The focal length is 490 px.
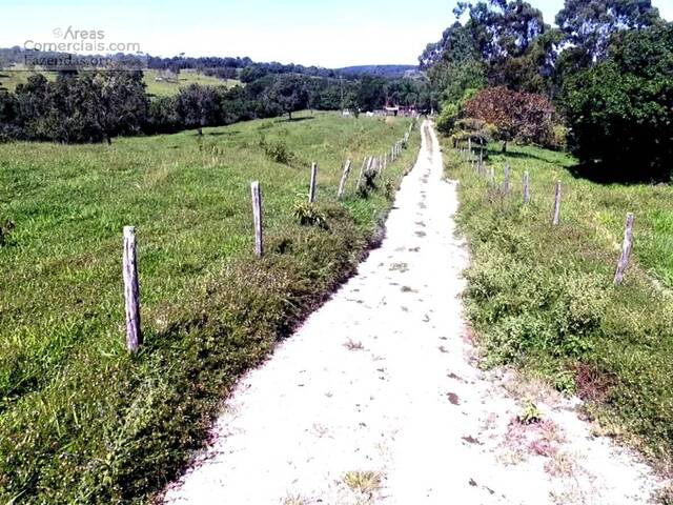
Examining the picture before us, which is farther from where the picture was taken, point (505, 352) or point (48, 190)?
point (48, 190)

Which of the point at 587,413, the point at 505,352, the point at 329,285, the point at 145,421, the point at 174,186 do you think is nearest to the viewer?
the point at 145,421

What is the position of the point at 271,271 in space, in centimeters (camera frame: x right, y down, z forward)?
(-127, 38, 968)

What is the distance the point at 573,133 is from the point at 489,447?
37059 millimetres

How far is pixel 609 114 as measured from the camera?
31.3 m

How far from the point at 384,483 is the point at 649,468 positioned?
3090 mm

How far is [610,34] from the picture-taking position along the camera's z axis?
7431cm

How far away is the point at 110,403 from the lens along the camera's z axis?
5.49 meters

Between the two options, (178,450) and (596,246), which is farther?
(596,246)

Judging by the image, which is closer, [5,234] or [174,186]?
[5,234]

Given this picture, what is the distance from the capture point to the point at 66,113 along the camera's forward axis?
198ft

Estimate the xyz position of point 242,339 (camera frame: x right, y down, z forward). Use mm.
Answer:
(-1505, 1387, 7855)

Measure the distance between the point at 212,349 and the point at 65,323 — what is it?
216 cm

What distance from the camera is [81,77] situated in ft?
206

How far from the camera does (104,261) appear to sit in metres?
9.81

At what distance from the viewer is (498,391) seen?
7348 mm

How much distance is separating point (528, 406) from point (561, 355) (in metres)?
1.68

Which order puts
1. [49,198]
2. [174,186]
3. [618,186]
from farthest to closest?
[618,186], [174,186], [49,198]

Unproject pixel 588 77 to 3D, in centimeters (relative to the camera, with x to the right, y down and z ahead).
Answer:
(1849, -1285, 3606)

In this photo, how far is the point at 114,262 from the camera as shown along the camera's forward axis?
9789mm

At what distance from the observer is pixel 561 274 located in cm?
1056

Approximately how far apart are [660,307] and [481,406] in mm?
3863

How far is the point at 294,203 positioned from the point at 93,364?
948 cm
